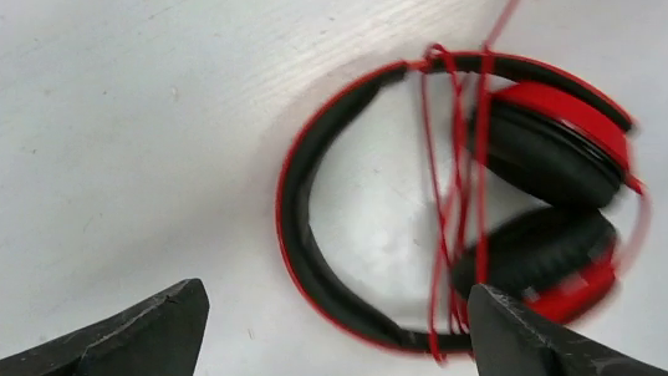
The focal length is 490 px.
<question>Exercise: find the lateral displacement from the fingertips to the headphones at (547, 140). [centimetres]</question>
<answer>Estimate: 10.0cm to the right.</answer>
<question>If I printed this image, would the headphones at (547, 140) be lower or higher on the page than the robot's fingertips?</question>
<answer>In the image, the headphones at (547, 140) appears higher than the robot's fingertips.</answer>
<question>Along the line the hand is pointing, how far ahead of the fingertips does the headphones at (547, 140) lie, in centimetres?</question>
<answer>10.7cm forward.</answer>
